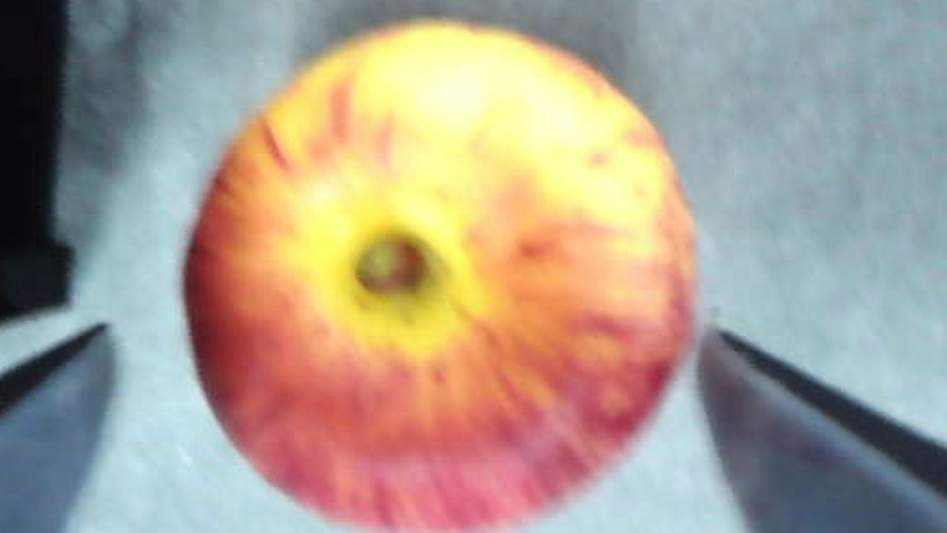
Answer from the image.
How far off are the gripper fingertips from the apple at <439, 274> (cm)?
3.3 cm.
